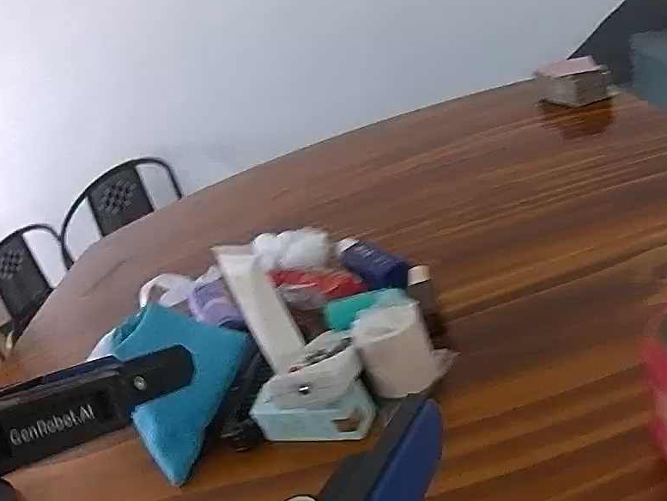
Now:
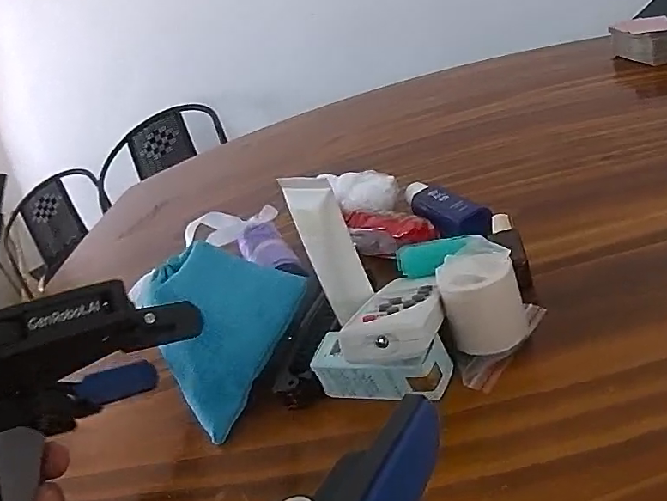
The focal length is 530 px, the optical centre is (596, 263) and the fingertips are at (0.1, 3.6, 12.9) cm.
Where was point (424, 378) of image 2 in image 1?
[347, 420]
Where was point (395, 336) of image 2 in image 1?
[315, 384]
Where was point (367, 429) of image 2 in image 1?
[309, 465]
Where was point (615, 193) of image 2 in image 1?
[530, 238]
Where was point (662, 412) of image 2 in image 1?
[559, 441]
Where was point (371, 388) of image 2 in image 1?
[303, 431]
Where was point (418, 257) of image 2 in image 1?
[341, 311]
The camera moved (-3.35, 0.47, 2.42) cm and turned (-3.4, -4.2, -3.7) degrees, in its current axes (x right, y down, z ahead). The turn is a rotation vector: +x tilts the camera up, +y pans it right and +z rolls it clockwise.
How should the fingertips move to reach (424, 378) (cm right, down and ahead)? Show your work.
In image 1: (347, 420)
Lens distortion: too large to triangulate
Depth ≈ 22.5 cm
Right of the camera ≈ -7.7 cm
Down from the camera ≈ 5.2 cm
From the fingertips = (right, down, depth) − fingertips = (-7.7, 5.2, 22.5) − (0.1, 3.6, 12.9) = (-7.8, 1.6, 9.6) cm
If I closed now, would that point be between the fingertips? no
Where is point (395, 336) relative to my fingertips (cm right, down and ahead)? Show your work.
In image 1: (315, 384)
Lens distortion: too large to triangulate
Depth ≈ 19.8 cm
Right of the camera ≈ -8.0 cm
Down from the camera ≈ 2.9 cm
From the fingertips = (right, down, depth) − fingertips = (-8.0, 2.9, 19.8) − (0.1, 3.6, 12.9) = (-8.1, -0.7, 6.9) cm
If I closed now, would that point be between the fingertips? no
